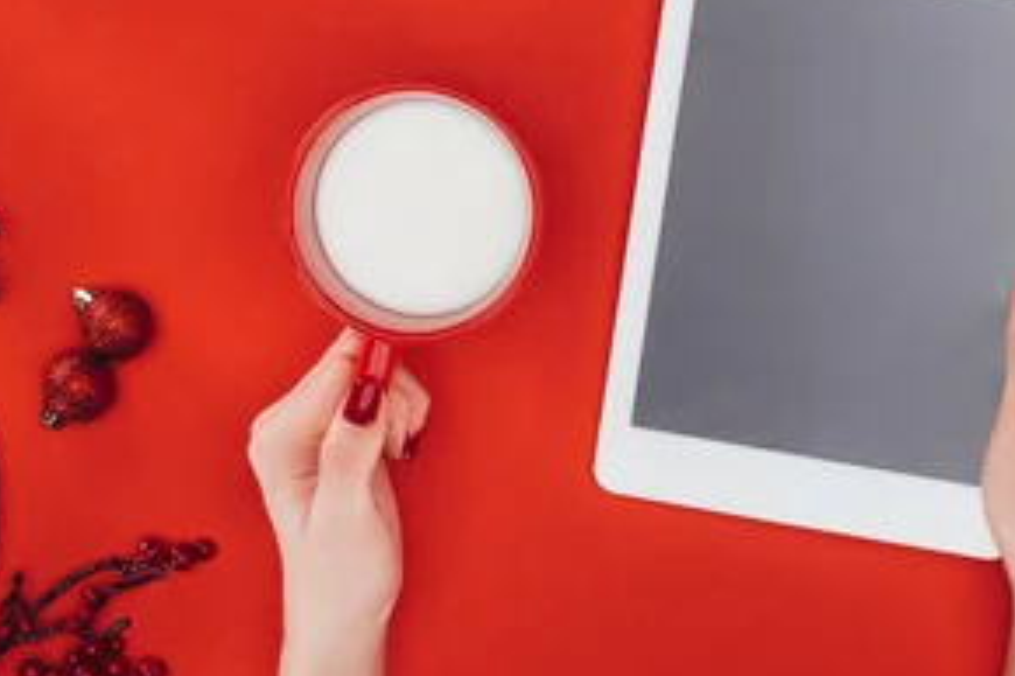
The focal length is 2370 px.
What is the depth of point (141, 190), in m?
0.96
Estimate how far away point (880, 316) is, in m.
0.95
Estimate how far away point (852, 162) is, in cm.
95.0
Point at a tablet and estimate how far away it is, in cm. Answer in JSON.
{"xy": [841, 215], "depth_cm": 95.1}
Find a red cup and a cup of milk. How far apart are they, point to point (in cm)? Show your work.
Red cup: at (358, 302), depth ≈ 89.6 cm
Cup of milk: at (411, 222), depth ≈ 90.2 cm
Difference in the image plane ≈ 3.6 cm
Depth difference = 90.2 - 89.6 = 0.6 cm
Straight-line distance = sqrt(difference in the image plane^2 + depth difference^2) = sqrt(3.6^2 + 0.6^2) = 3.6 cm
